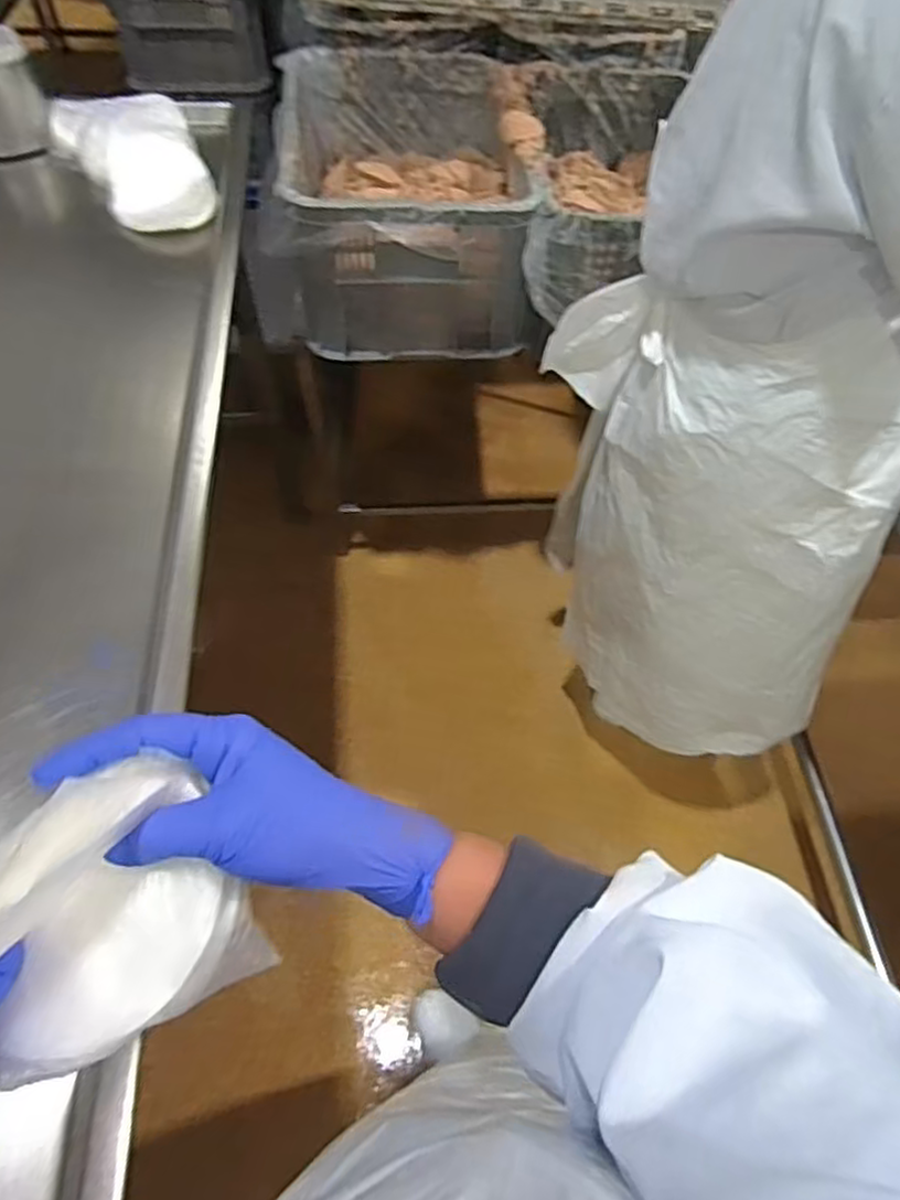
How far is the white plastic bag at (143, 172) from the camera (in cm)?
106.1
